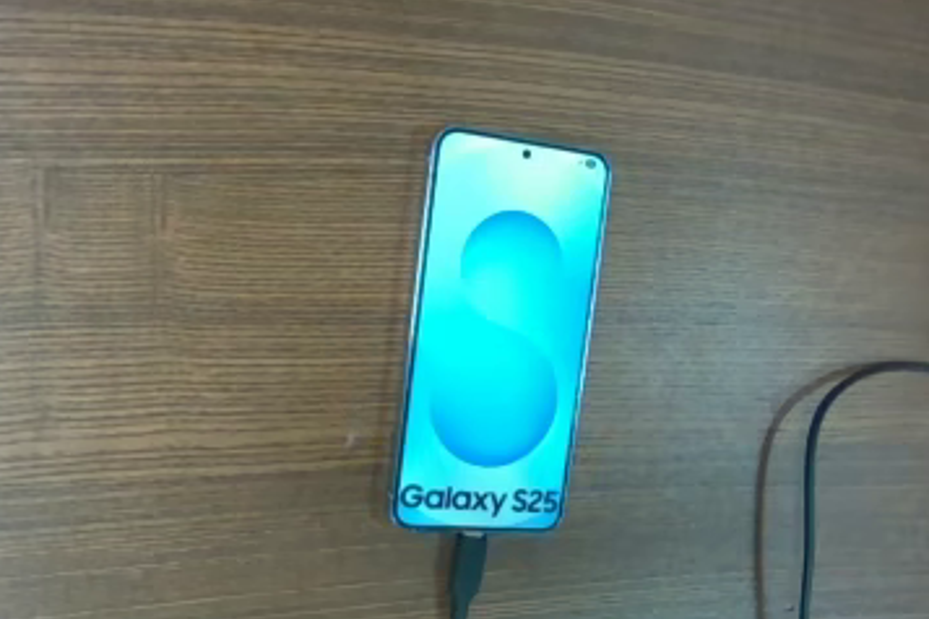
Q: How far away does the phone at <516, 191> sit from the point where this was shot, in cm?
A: Looks like 30.7 cm.
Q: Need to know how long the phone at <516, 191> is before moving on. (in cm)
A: Best guess, 14.5 cm.
